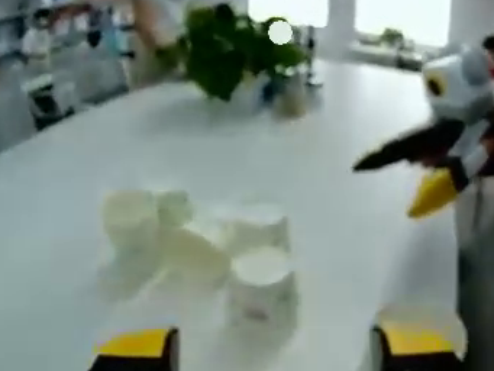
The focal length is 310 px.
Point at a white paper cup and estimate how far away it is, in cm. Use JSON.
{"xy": [262, 284], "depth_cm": 23.5}
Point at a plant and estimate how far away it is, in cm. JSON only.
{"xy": [225, 45], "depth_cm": 65.5}
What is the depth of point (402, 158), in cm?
34.4
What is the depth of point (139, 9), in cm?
119.0
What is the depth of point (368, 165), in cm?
36.3
